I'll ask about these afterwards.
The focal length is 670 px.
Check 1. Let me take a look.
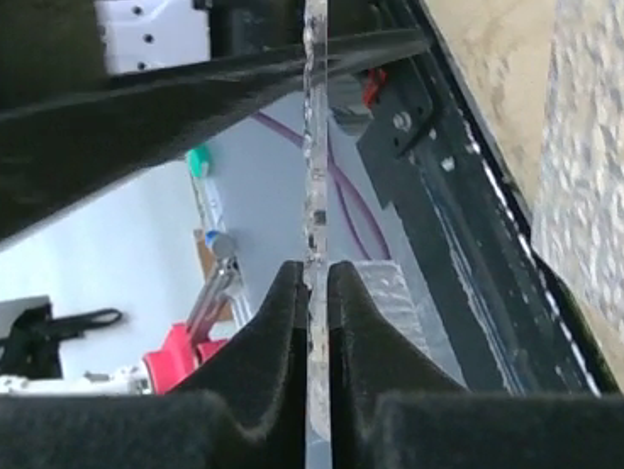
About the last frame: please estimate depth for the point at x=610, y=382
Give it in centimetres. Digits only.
36.9
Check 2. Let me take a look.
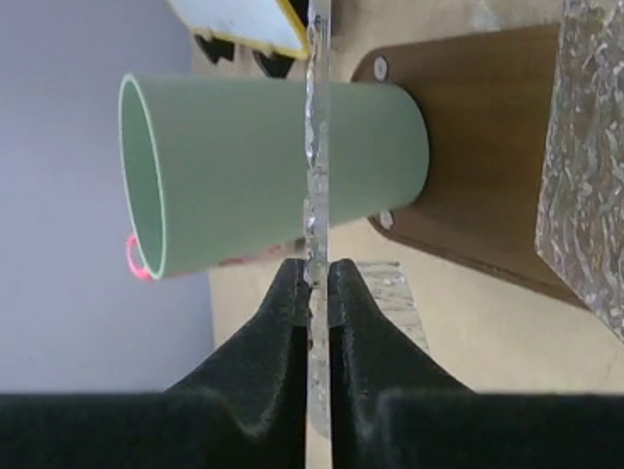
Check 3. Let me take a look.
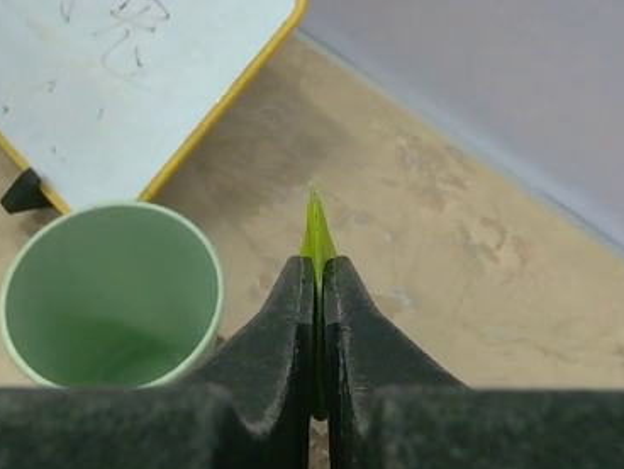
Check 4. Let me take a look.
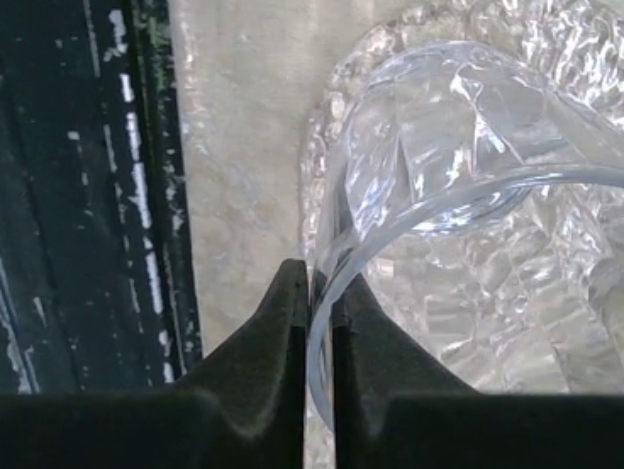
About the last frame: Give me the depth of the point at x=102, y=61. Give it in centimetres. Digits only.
20.2
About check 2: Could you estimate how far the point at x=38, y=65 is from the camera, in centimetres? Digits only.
75.5
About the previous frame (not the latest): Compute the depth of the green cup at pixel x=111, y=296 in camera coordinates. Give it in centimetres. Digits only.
33.7
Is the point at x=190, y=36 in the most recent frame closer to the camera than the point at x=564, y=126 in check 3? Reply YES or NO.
YES
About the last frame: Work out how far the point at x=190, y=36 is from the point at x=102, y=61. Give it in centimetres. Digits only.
2.9
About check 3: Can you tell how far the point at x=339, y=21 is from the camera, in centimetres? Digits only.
57.2
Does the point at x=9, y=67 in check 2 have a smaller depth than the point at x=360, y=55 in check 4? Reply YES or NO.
NO
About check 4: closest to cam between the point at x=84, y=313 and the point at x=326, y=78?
point at x=326, y=78
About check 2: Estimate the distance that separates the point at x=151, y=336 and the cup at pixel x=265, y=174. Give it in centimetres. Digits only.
66.6
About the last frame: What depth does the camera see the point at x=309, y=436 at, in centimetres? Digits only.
29.8
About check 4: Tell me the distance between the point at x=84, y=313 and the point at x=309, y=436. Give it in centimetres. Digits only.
11.1
